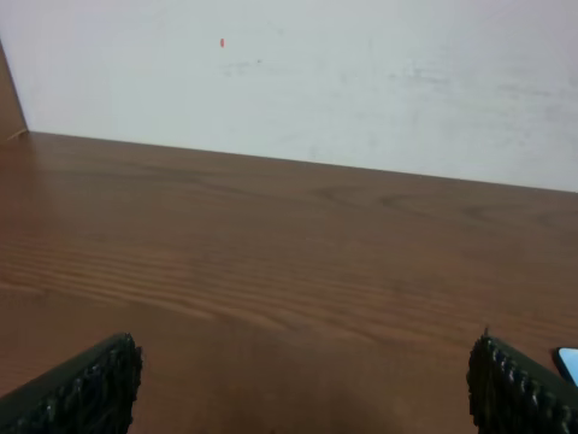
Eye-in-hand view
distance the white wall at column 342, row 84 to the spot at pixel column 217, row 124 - 8.2 inches
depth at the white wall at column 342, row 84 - 22.3 inches
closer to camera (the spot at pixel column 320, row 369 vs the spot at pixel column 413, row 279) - the spot at pixel column 320, row 369
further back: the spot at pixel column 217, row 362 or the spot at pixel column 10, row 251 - the spot at pixel column 10, row 251
